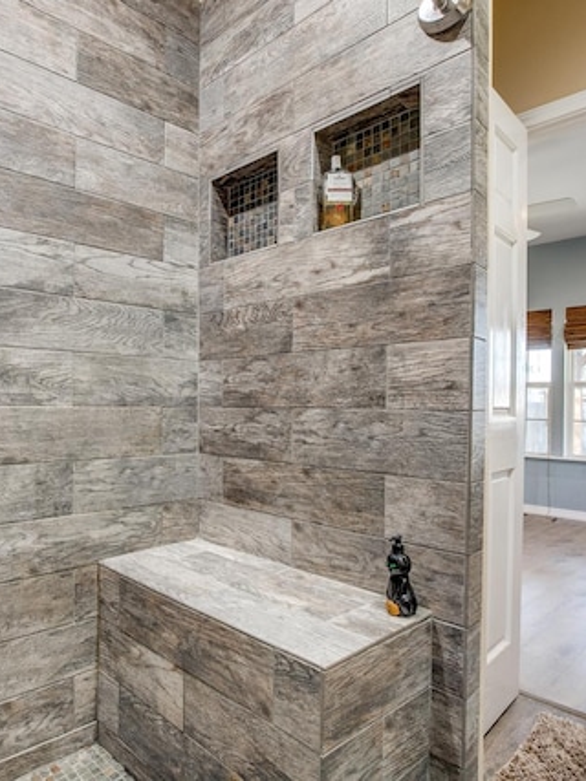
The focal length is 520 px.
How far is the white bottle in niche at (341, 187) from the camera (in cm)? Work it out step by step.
Edges: (338, 154), (336, 227)
True size ≈ 24.0 cm
Size in pixels = √((338 - 336)² + (227 - 154)²) = 73 px
Depth = focal length · true size / size in pixels = 520 · 24.0 / 73 = 171.0 cm
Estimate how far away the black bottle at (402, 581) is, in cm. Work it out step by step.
Edges: (392, 537), (404, 617)
True size ≈ 21.6 cm
Size in pixels = √((404 - 392)² + (617 - 537)²) = 81 px
Depth = focal length · true size / size in pixels = 520 · 21.6 / 81 = 138.7 cm
